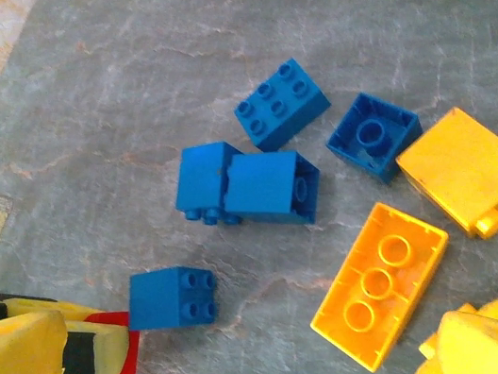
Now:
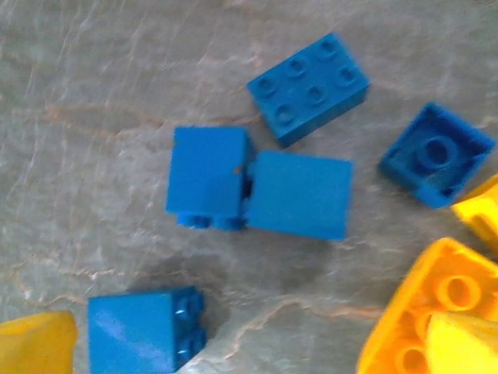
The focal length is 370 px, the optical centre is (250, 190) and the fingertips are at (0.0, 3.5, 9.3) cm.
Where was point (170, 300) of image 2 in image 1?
[176, 273]
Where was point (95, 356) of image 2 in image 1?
[133, 319]
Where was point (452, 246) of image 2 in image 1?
[385, 210]
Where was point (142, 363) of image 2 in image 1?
[160, 322]
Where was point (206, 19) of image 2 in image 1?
[218, 71]
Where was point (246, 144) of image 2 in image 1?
[225, 152]
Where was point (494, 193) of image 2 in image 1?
[408, 155]
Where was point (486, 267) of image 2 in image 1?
[416, 225]
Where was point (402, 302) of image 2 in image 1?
[348, 264]
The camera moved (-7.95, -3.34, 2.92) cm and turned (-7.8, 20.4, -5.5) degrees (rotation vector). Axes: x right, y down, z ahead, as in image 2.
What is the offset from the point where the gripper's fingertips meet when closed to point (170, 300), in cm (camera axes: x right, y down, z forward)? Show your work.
Same point in image 1: (176, 273)
Lens distortion: small
Corrected for the turn = (176, 273) rotated by (7.8, -20.4, 5.5) degrees = (18, 214)
Disparity in x = 18 - 170 = -152 px
Pixels from centre = 18 - 250 = -232 px
Depth = (focal length * move right - pixels from centre * move ahead) / disparity = (370 * (-7.95) - (-232) * 2.92) / (-152) = (-2941.5 - (-677.44)) / (-152) = -2264.06 / (-152) = 14.9 cm
Right of the camera = (x - centre x) * depth / focal length = (170 - 250) * 14.9 / 370 = -3.2 cm
Down from the camera = (y - centre y) * depth / focal length = (300 - 190) * 14.9 / 370 = 4.4 cm
From the fingertips = (right, down, depth) - fingertips = (-3.2, 4.4, 14.9) - (0.0, 3.5, 9.3) = (-3.2, 0.9, 5.6) cm
Is that point where the fingertips would close? no
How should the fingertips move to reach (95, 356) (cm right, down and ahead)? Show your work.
Same point in image 1: (133, 319)
Lens distortion: small
Corrected for the turn = (133, 319) rotated by (7.8, -20.4, 5.5) degrees = (-42, 264)
Disparity in x = -42 - 95 = -137 px
Pixels from centre = -42 - 250 = -292 px
Depth = (focal length * move right - pixels from centre * move ahead) / disparity = (370 * (-7.95) - (-292) * 2.92) / (-137) = (-2941.5 - (-852.64)) / (-137) = -2088.86 / (-137) = 15.2 cm
Right of the camera = (x - centre x) * depth / focal length = (95 - 250) * 15.2 / 370 = -6.4 cm
Down from the camera = (y - centre y) * depth / focal length = (356 - 190) * 15.2 / 370 = 6.8 cm
From the fingertips = (right, down, depth) - fingertips = (-6.4, 6.8, 15.2) - (0.0, 3.5, 9.3) = (-6.4, 3.3, 5.9) cm
Is that point where the fingertips would close? no
